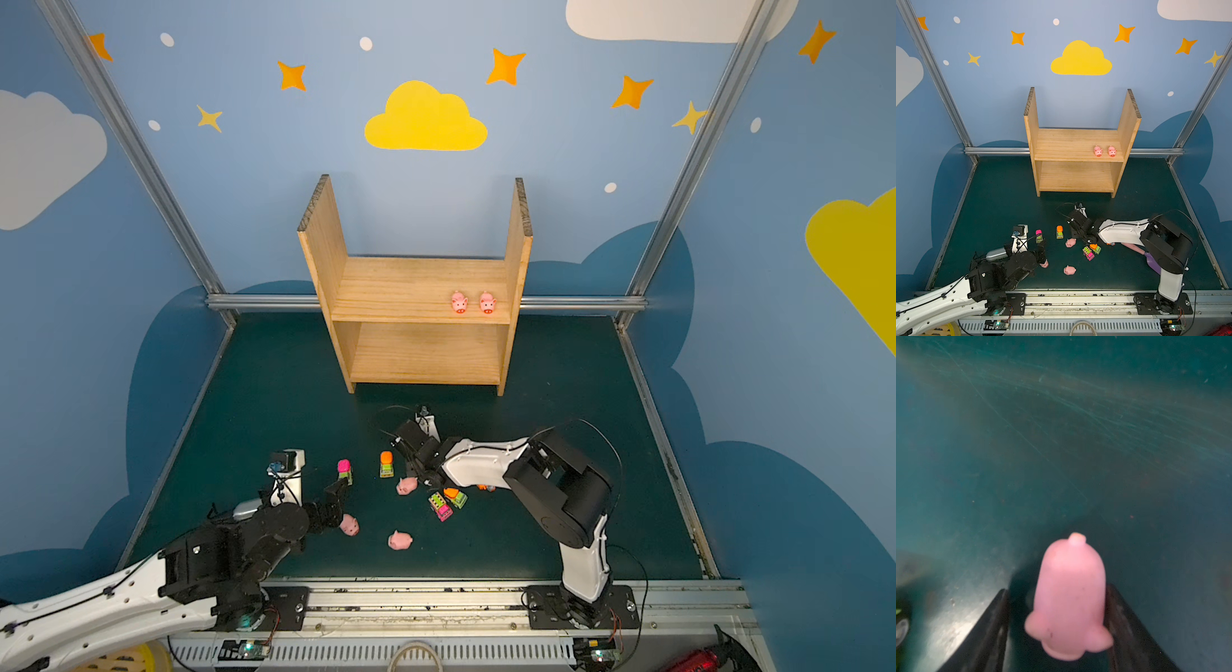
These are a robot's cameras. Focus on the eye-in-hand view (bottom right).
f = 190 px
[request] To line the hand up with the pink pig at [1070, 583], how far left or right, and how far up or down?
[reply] right 9 mm and up 18 mm
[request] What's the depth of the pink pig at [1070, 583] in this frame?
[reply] roughly 80 mm
